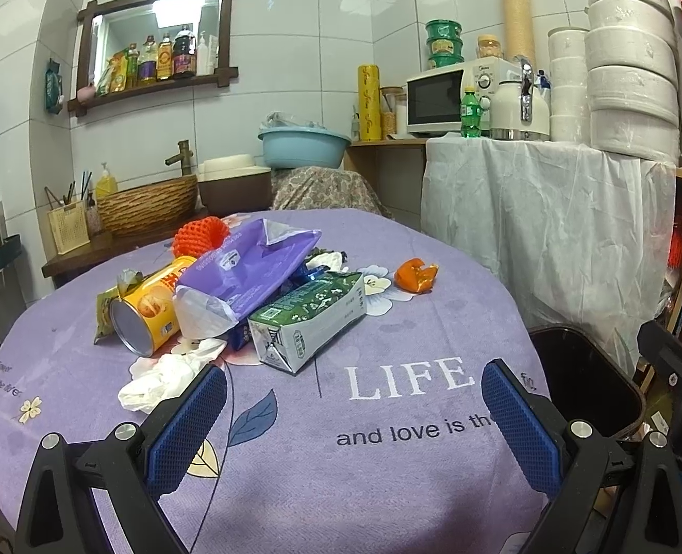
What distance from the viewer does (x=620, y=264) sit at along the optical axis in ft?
1.37

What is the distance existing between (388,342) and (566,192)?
0.55 meters

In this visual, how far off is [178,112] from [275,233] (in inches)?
44.73

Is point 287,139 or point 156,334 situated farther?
point 287,139

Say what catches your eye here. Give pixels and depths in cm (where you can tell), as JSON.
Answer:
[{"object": "orange net", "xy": [199, 235]}, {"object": "white-draped counter", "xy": [534, 217], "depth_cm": 60.1}, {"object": "purple bag", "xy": [251, 264], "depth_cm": 33.4}, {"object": "basket", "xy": [148, 210], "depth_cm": 80.9}, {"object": "green carton", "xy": [308, 320], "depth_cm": 25.0}, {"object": "yellow can", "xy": [150, 313], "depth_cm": 25.8}]

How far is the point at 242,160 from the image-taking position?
33.78 inches

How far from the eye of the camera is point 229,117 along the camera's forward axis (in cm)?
117.5

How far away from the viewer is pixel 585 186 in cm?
48.4

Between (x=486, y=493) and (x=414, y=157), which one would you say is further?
(x=414, y=157)

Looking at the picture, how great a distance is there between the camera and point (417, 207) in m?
1.32

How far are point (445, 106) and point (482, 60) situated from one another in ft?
0.76

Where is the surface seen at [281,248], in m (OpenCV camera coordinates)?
(-0.068, -0.032, 0.354)

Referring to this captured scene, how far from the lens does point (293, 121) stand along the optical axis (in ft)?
3.25

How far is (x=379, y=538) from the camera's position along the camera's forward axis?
121 millimetres

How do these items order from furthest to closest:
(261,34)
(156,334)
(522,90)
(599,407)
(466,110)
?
1. (261,34)
2. (466,110)
3. (522,90)
4. (599,407)
5. (156,334)

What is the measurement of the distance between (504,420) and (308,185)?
95.7cm

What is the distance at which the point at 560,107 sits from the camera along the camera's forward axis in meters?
0.60

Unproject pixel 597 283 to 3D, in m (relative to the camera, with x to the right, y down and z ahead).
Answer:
(0.491, 0.013, 0.462)
